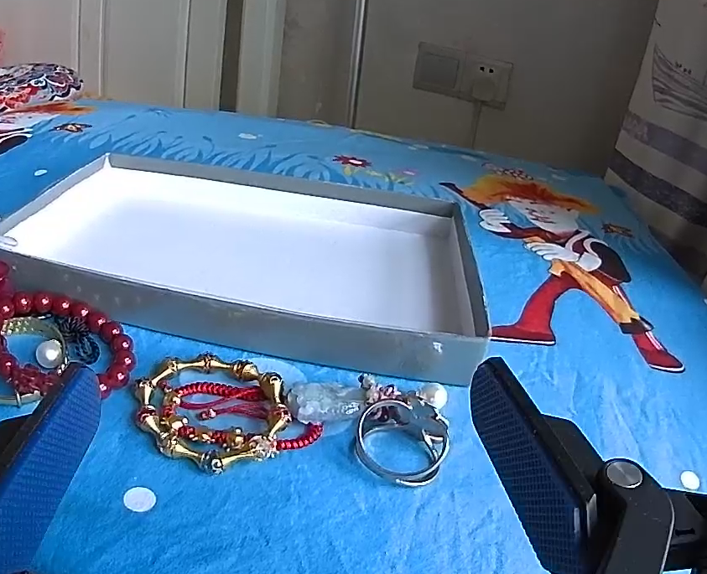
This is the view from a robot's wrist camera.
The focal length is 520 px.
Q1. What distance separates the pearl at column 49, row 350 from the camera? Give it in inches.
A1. approx. 8.6 inches

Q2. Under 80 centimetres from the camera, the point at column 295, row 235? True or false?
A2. true

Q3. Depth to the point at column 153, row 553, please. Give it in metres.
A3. approx. 0.159 metres

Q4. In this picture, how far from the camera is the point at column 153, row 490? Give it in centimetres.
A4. approx. 18.2 centimetres

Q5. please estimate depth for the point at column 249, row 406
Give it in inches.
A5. approx. 8.9 inches

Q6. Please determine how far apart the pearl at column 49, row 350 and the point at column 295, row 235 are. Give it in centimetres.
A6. approx. 19.8 centimetres

